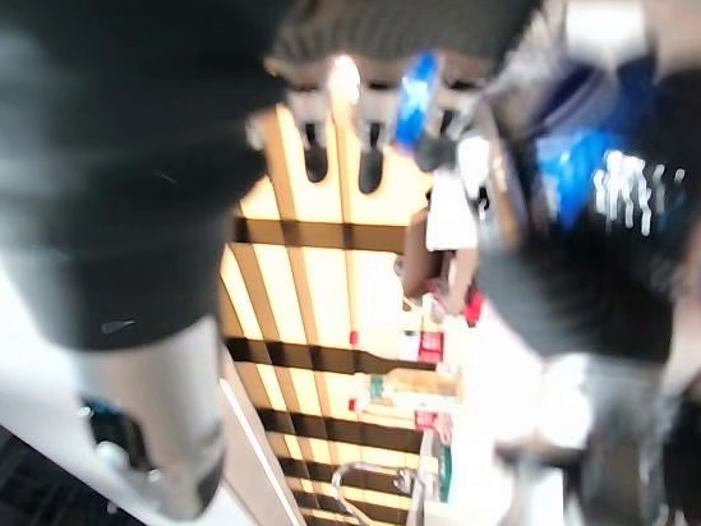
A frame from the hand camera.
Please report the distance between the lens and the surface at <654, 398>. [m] 0.126 metres.
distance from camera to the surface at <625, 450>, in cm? 12.9 centimetres.
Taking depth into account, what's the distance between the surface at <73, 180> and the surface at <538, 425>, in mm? 151 millimetres.
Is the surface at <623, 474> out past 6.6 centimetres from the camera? Yes.
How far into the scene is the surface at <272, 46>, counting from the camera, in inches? 2.1 inches.
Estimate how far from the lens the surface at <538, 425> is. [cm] 14.1 centimetres.
